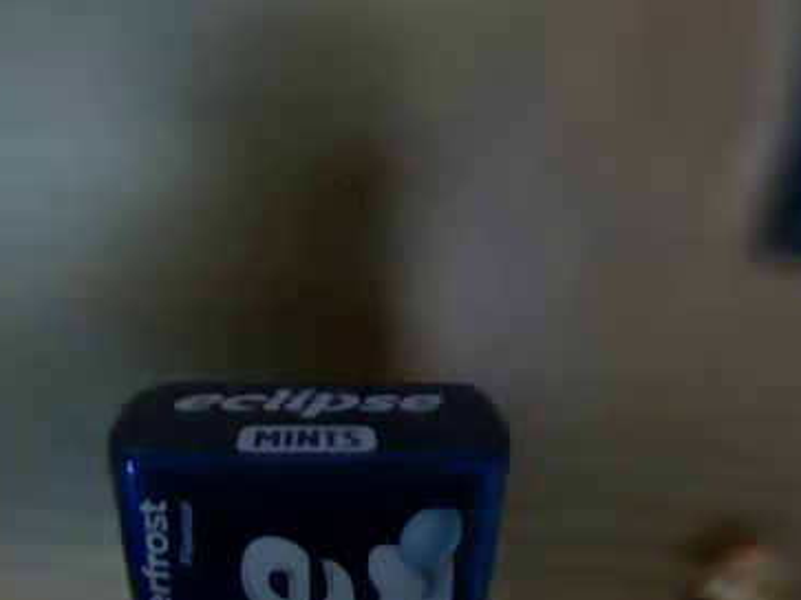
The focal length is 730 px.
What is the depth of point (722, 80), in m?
0.12
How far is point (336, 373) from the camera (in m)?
0.13
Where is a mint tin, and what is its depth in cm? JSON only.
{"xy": [305, 530], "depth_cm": 6.2}
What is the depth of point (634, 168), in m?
0.13
